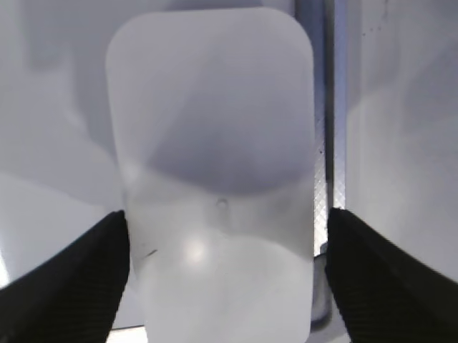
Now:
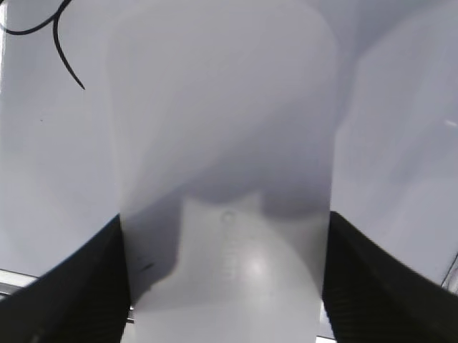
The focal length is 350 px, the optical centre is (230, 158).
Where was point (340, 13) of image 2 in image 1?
out of view
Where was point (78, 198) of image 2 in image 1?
out of view
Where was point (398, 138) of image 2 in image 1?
out of view
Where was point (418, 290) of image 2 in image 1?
on the gripper
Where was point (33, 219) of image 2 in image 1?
out of view
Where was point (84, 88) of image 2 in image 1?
out of view
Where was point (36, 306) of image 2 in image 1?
on the gripper
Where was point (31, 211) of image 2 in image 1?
out of view
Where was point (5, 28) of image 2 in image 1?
out of view
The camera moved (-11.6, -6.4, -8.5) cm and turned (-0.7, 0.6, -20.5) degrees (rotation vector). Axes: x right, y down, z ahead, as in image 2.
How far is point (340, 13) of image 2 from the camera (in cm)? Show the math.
Match in image 1: out of view, so can't triangulate
Depth by eye ≈ 18.3 cm
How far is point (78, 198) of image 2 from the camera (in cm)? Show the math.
Match in image 1: out of view, so can't triangulate
Depth by eye ≈ 21.5 cm
